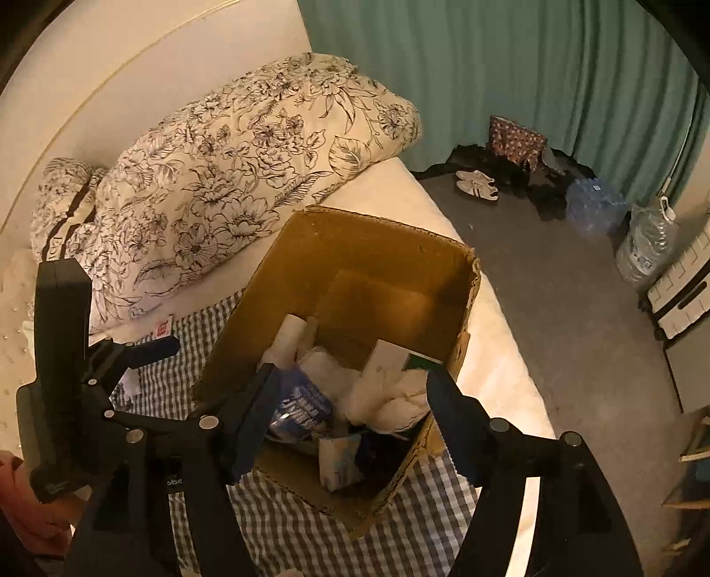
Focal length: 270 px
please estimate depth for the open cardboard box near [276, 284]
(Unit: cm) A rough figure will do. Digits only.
30
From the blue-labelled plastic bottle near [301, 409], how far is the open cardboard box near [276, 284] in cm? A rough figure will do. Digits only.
14
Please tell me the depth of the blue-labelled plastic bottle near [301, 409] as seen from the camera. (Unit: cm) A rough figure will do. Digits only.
22
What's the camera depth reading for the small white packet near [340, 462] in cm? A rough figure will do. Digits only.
20
